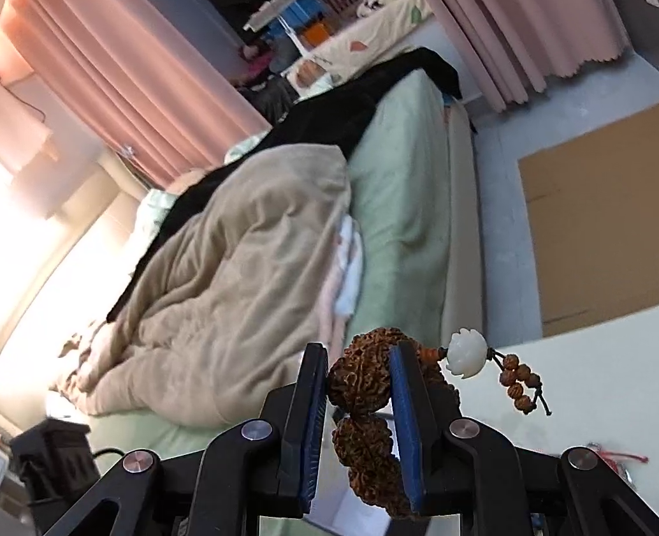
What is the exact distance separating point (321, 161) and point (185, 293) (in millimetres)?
424

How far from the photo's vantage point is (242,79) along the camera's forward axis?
226.8 cm

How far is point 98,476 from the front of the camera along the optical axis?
0.659 ft

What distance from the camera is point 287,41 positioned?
6.883 ft

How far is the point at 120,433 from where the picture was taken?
831 millimetres

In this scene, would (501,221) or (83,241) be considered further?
(83,241)

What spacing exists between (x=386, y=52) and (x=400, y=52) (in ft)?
0.207

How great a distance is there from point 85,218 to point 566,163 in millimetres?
2451

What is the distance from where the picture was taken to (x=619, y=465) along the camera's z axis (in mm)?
197

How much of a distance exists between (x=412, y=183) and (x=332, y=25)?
165.1cm

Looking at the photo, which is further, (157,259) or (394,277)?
(157,259)

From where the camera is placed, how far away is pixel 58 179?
1.956m

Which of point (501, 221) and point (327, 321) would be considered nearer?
point (327, 321)

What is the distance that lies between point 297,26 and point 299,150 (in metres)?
1.695

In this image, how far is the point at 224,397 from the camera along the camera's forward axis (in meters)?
0.489

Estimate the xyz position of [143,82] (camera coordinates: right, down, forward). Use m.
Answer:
(-1.005, -0.967, 1.753)

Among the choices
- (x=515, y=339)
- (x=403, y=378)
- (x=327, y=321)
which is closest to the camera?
(x=403, y=378)

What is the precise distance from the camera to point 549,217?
3.189ft

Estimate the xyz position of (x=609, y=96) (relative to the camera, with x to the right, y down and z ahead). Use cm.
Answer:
(101.0, -62.1, 105.6)

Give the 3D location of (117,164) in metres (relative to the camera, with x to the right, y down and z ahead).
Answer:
(-1.381, -0.652, 2.215)

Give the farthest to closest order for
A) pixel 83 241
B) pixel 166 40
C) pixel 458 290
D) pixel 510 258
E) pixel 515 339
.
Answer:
pixel 83 241
pixel 166 40
pixel 510 258
pixel 515 339
pixel 458 290

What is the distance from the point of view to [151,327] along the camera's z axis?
86.1 cm

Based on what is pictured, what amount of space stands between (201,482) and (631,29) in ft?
5.733
